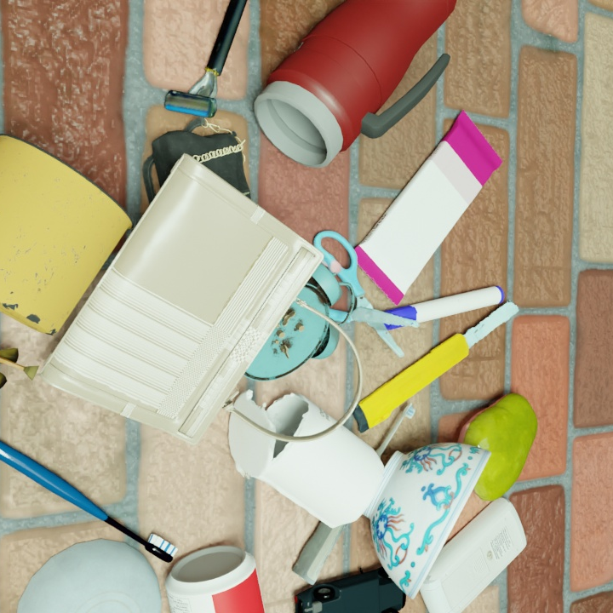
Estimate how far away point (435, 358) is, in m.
0.75
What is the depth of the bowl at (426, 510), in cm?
69.5
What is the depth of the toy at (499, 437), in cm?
78.2
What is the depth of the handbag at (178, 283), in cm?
55.1
